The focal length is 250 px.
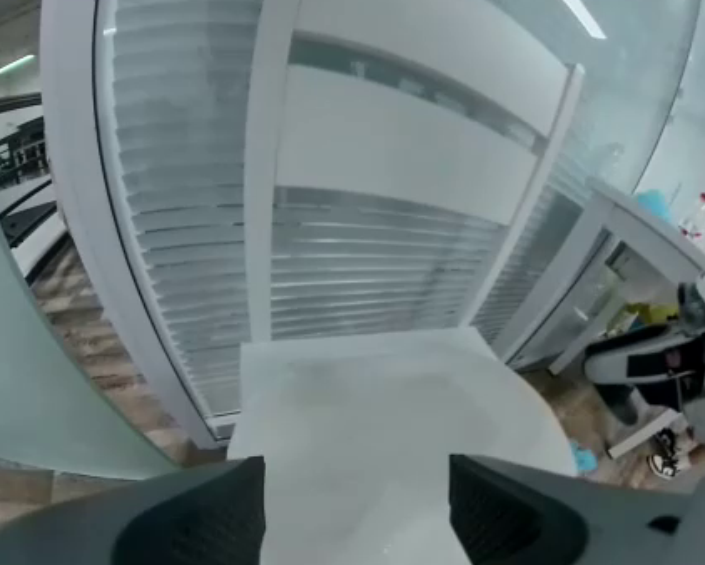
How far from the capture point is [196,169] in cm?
24.3

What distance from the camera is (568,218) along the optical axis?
52.0 centimetres

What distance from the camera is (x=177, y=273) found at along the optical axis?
0.299 meters

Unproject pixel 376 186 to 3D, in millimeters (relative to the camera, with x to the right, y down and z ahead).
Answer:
(24, -100, 259)

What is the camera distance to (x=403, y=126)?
0.769 ft

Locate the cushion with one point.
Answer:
(373, 460)

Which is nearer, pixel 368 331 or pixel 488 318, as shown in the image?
pixel 368 331

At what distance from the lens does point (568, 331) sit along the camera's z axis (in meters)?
0.939

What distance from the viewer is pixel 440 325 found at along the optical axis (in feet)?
1.987

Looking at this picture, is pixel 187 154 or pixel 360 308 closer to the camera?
pixel 187 154

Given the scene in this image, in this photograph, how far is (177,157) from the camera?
0.749 ft

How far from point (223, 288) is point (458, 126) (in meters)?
0.353

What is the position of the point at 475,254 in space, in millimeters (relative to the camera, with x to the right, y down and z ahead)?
(246, -62, 485)

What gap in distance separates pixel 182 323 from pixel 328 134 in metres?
0.327

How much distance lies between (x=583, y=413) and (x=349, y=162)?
162.2 centimetres

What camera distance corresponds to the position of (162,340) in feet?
1.070

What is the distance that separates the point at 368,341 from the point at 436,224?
0.717ft

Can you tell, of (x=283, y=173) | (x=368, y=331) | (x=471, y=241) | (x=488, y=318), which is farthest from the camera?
(x=488, y=318)
